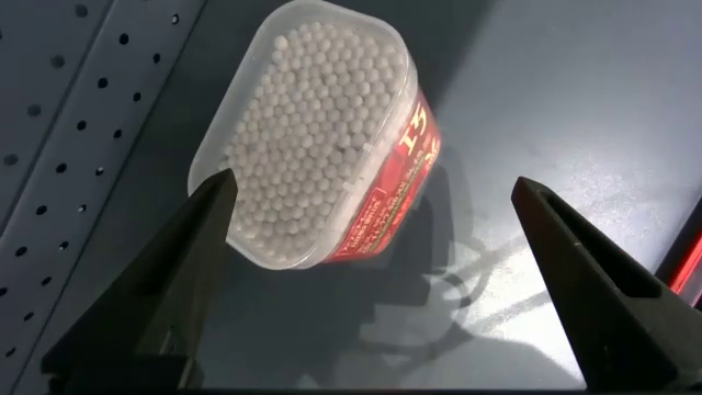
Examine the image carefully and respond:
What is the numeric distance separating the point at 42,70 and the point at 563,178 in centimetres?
23.3

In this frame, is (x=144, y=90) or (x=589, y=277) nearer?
(x=589, y=277)

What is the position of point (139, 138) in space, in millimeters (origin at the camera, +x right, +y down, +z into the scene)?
(-111, -35, 191)

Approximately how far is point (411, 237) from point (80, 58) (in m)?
0.17

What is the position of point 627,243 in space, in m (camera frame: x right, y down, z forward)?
(0.118, 0.016, 0.154)

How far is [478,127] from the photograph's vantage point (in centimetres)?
16.3

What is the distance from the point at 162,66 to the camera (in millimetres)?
193

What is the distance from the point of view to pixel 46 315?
0.645 ft

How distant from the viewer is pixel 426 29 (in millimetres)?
167

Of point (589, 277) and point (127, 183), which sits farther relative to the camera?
point (127, 183)

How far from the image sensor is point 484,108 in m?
0.16

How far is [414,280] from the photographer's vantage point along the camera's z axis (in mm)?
169

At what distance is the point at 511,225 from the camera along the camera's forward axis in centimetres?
16.1

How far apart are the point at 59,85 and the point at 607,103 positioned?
9.55 inches

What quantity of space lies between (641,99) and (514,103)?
0.05m

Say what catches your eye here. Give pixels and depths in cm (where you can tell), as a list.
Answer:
- standing tub (318, 131)
- pegboard (66, 110): 17.2 cm

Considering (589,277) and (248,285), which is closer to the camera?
(589,277)

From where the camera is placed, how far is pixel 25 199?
17.4cm
